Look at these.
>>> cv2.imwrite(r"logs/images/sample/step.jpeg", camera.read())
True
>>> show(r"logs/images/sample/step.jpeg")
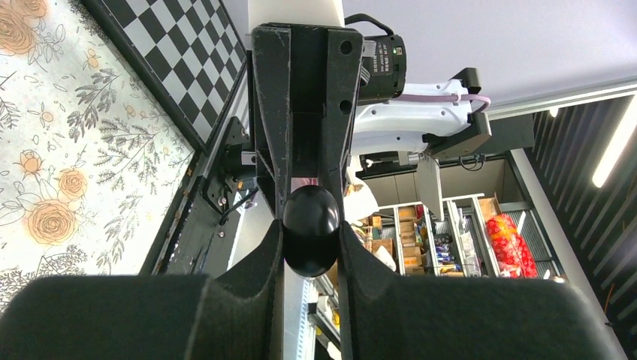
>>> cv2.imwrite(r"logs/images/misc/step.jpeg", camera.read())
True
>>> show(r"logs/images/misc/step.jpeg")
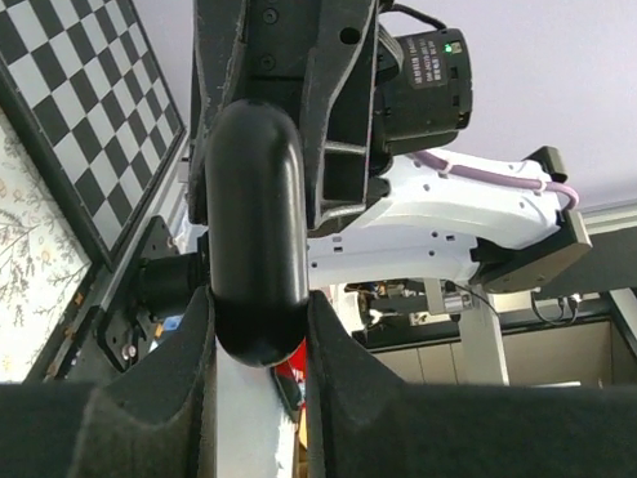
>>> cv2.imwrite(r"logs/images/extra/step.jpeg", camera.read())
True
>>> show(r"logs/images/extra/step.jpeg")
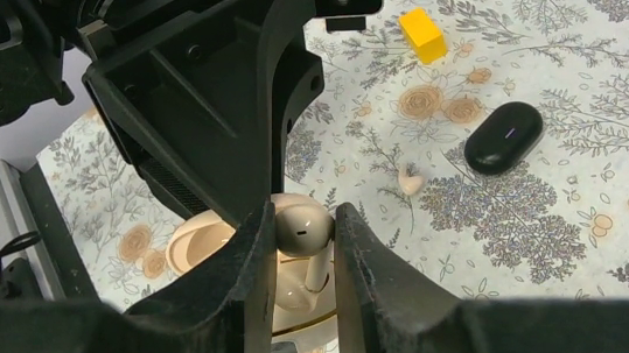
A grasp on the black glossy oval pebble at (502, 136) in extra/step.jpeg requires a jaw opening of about 0.039m.
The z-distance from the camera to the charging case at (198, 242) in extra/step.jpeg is 0.160m.
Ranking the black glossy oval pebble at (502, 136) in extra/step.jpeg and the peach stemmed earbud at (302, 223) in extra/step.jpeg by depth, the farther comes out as the black glossy oval pebble.
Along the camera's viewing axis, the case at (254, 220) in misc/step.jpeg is 0.126m out.
